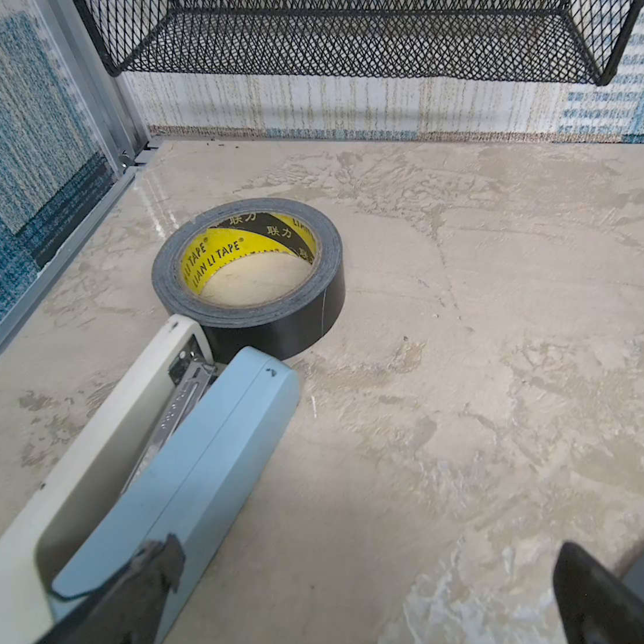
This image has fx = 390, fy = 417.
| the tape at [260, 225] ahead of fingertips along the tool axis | 7.7 in. |
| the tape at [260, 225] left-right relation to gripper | Left. |
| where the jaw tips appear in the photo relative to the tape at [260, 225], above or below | Below. |
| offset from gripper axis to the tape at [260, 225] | Left: 2.6 in, up: 1.4 in. |
